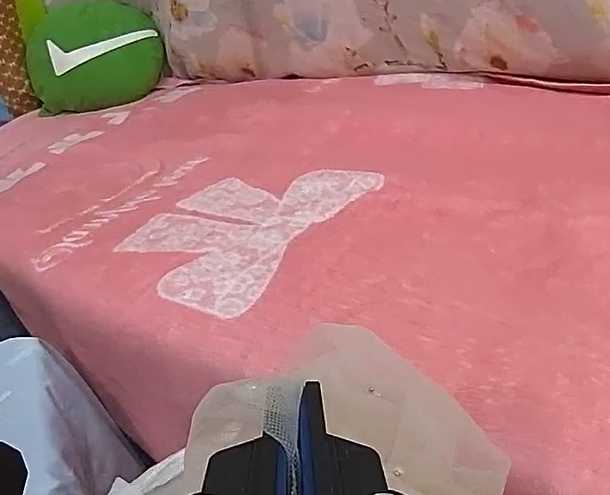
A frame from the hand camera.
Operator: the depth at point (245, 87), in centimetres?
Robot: That's 103.2 centimetres.
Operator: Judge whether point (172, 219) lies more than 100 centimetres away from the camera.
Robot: no
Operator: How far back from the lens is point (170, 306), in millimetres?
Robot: 459 millimetres from the camera.
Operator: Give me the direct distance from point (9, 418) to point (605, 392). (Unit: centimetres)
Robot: Best guess: 49.1 centimetres.
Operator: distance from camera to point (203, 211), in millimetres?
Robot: Around 605 millimetres.
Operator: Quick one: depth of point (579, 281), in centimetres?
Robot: Around 39.0 centimetres.
